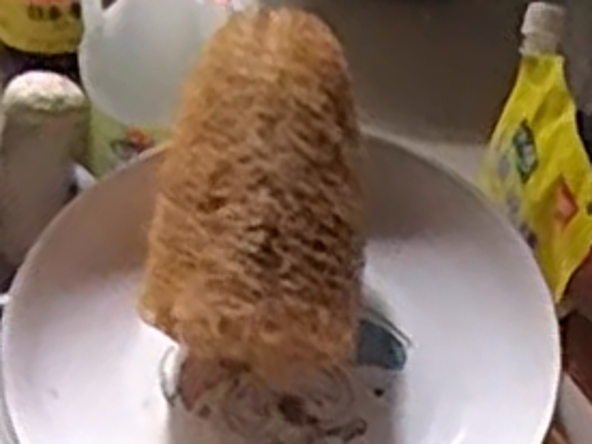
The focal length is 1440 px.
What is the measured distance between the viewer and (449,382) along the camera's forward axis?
53.9 centimetres

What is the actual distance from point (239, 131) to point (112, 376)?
10.4 centimetres

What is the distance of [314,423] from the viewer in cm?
53.2

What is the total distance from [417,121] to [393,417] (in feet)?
1.519

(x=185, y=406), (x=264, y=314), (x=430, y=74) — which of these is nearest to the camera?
(x=264, y=314)

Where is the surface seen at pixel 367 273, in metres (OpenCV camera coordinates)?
(0.028, 0.020, 0.558)

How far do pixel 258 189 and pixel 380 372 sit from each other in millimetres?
94

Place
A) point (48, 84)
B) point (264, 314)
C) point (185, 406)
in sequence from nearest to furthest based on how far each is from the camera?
1. point (264, 314)
2. point (185, 406)
3. point (48, 84)

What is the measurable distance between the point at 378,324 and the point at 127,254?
0.100 metres

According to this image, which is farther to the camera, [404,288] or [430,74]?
[430,74]

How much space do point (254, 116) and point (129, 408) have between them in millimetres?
116

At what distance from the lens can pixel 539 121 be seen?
0.692 meters

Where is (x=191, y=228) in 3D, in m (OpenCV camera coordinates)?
(-0.035, 0.002, 0.501)

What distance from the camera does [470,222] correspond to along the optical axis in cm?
55.9

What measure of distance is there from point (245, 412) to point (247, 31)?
0.141m

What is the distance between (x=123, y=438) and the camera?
521 mm

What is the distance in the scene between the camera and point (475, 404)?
52.9 cm

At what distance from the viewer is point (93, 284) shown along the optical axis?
21.91 inches

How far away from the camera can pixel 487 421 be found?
0.517 m

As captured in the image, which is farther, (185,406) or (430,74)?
(430,74)

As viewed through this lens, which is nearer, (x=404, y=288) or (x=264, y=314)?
(x=264, y=314)

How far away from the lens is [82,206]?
0.566 m

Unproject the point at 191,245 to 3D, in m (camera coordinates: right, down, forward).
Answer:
(-0.035, 0.008, 0.499)
